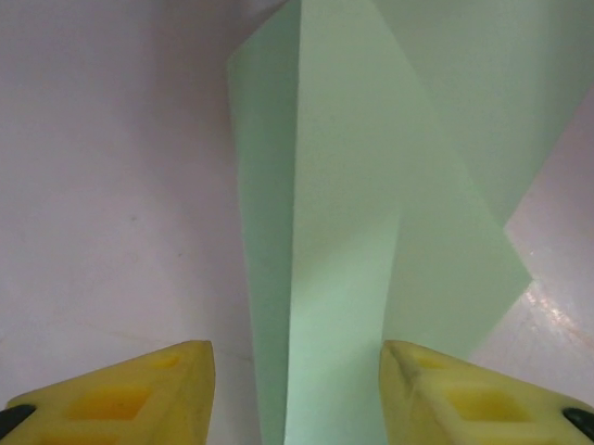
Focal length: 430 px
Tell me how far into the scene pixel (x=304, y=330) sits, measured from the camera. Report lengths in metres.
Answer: 0.111
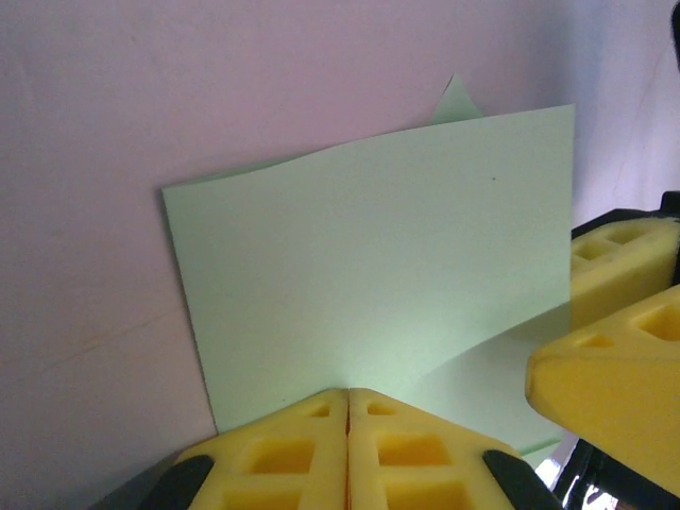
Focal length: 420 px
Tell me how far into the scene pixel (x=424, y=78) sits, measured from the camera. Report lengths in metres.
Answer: 0.088
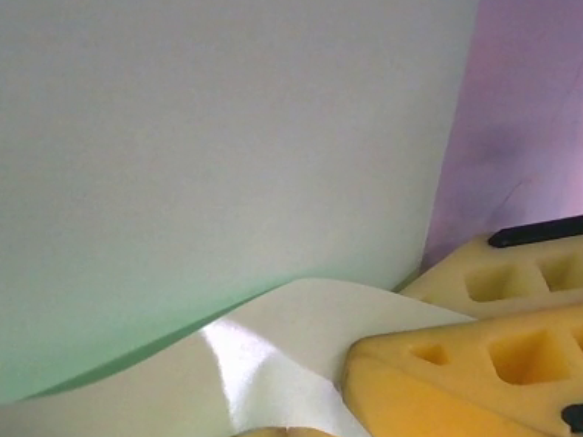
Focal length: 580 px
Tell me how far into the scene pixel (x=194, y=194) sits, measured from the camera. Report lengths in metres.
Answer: 0.071
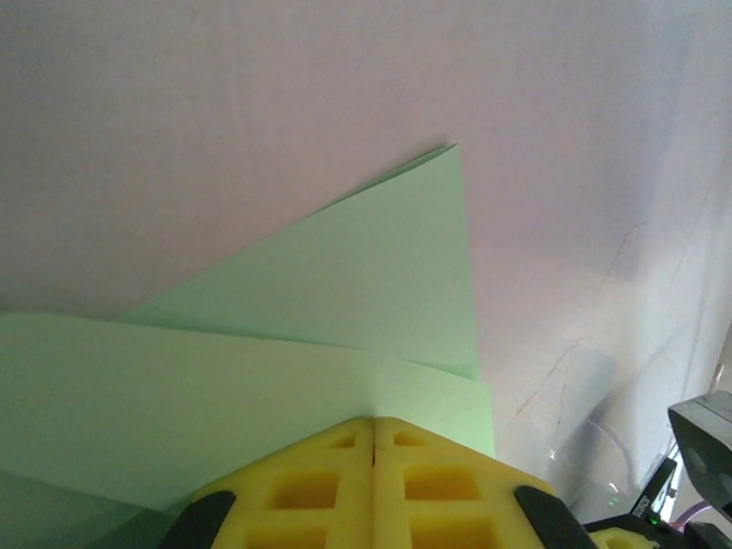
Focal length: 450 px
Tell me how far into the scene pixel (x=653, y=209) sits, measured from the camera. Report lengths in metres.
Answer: 0.186
